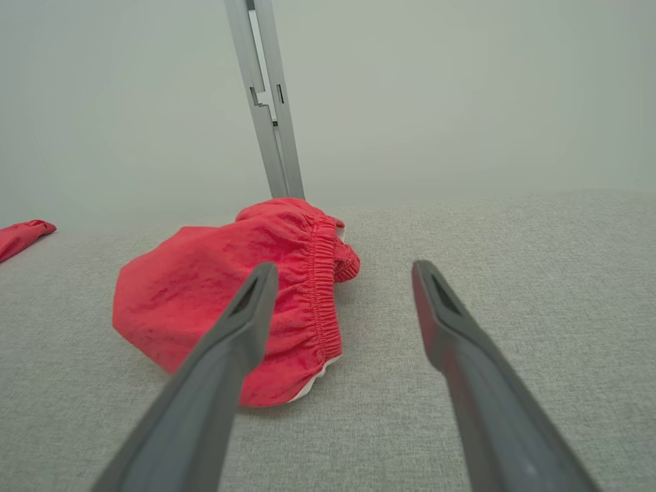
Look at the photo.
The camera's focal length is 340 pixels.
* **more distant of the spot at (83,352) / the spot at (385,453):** The spot at (83,352)
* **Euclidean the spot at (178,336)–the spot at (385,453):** 13.5 cm
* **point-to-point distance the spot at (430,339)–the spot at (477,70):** 68.2 cm
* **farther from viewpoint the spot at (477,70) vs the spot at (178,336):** The spot at (477,70)
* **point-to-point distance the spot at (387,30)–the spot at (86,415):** 68.0 cm
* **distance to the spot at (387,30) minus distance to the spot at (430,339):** 51.0 cm
